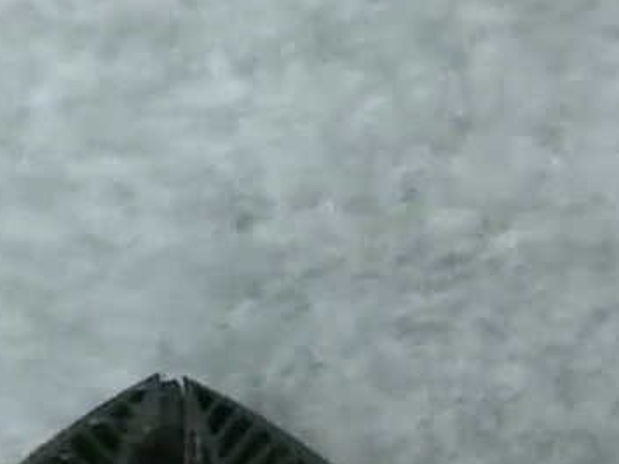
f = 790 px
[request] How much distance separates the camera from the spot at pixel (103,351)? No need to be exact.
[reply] 14 centimeters
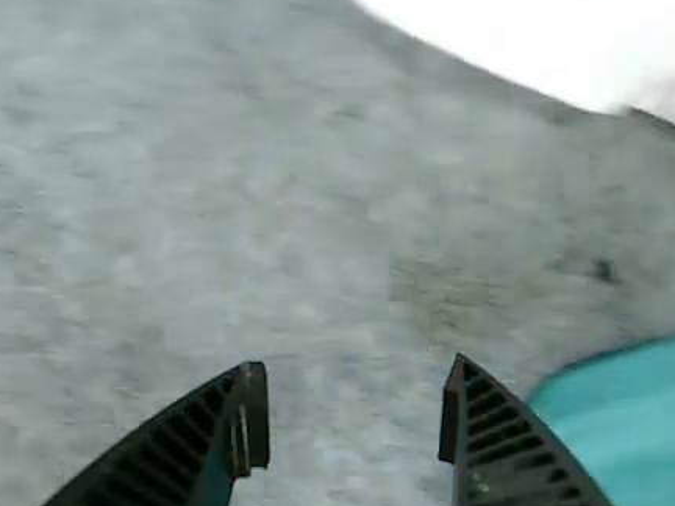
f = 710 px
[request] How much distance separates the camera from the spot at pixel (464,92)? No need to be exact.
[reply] 16 centimeters
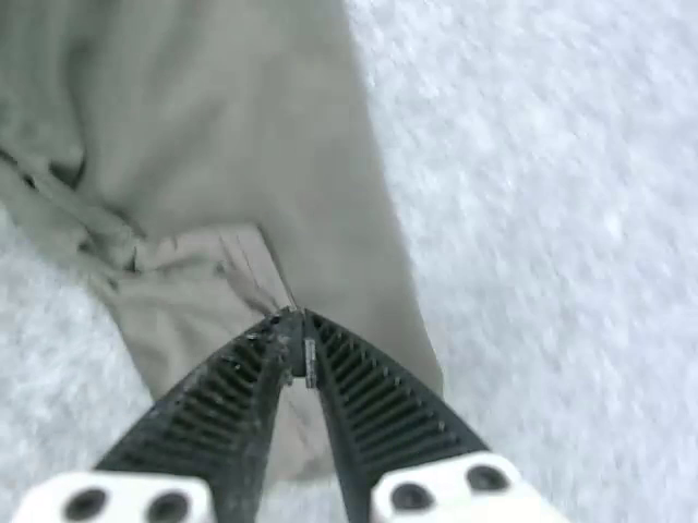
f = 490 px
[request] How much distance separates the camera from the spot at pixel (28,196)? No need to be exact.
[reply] 19 centimeters
